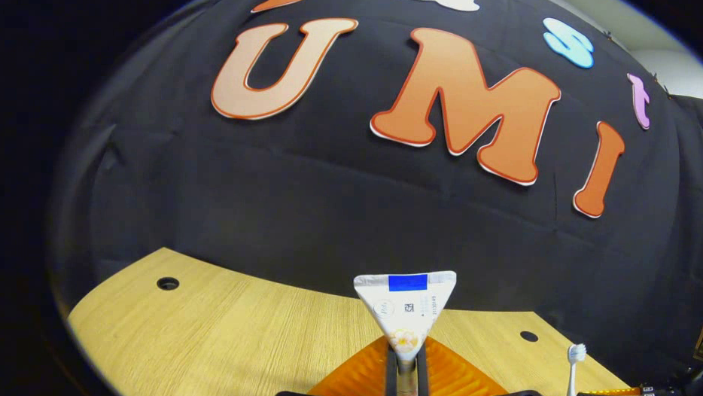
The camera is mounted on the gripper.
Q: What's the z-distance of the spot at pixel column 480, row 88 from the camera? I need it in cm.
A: I'd say 42.8 centimeters.
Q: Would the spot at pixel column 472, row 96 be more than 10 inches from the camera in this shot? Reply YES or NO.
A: YES
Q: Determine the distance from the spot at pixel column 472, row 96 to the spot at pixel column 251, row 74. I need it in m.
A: About 0.497 meters.
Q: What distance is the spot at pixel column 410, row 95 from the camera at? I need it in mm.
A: About 449 millimeters from the camera.
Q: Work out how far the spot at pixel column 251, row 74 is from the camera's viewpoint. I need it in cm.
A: Close to 45.8 centimeters.
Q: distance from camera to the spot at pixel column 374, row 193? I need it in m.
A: 0.498 meters, roughly.
